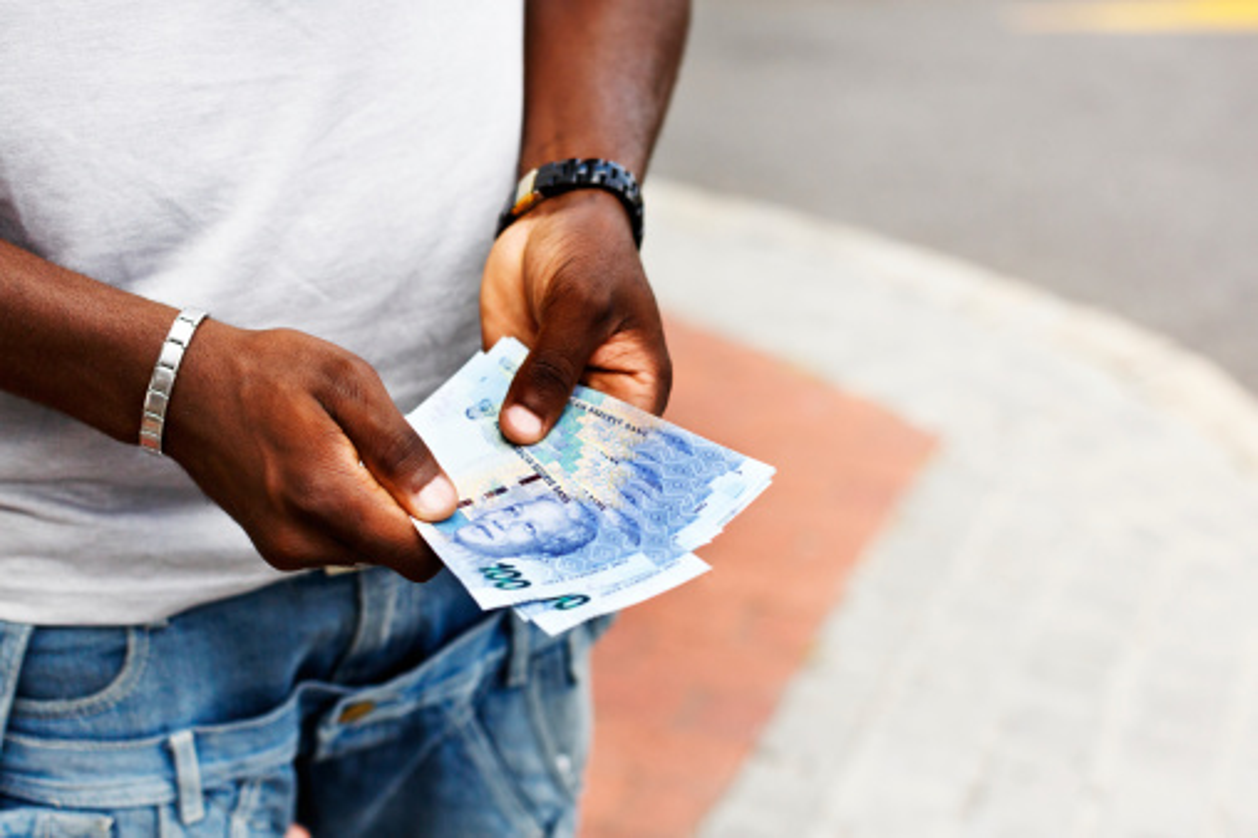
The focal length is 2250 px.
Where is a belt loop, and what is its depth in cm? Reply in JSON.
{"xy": [187, 779], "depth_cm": 101.2}
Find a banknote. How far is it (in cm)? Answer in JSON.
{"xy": [574, 499], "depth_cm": 102.6}
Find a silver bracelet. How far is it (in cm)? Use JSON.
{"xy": [165, 380], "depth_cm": 92.9}
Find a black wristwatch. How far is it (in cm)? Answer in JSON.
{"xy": [571, 182], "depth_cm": 108.1}
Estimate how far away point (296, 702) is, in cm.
104.2
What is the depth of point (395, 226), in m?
1.03
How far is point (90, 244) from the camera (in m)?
0.96
